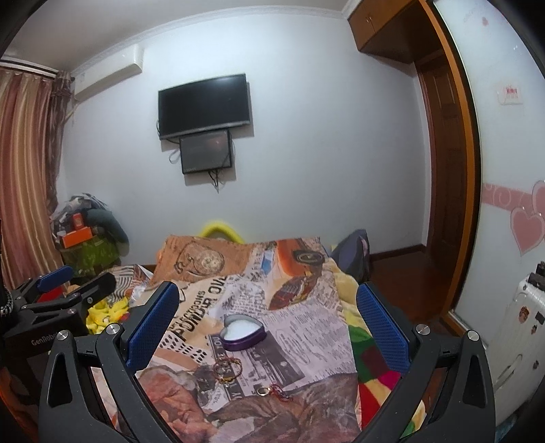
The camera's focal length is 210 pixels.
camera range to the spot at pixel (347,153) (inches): 61.2
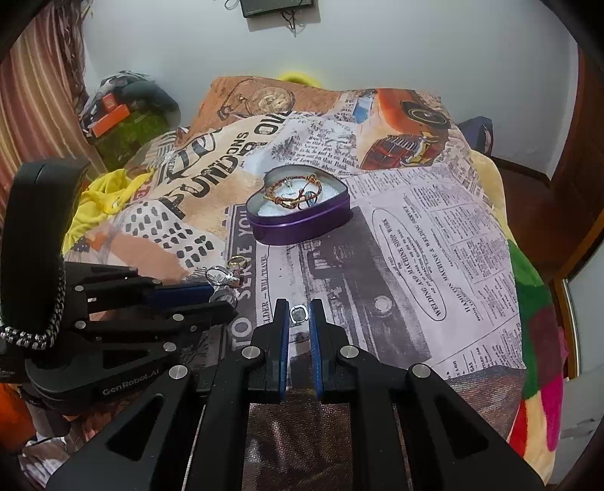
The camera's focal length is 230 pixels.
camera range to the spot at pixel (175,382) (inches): 2.3
